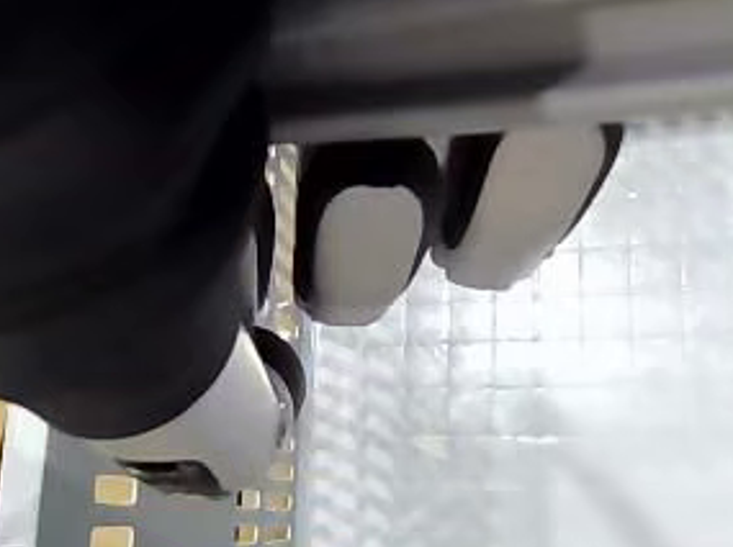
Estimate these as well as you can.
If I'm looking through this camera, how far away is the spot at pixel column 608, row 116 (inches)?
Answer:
about 2.8 in
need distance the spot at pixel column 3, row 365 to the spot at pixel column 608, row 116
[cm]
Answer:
about 5.4 cm
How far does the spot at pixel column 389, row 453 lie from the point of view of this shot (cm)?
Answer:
about 32.9 cm
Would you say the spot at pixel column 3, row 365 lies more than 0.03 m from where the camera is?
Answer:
yes
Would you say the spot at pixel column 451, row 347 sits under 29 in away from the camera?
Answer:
yes
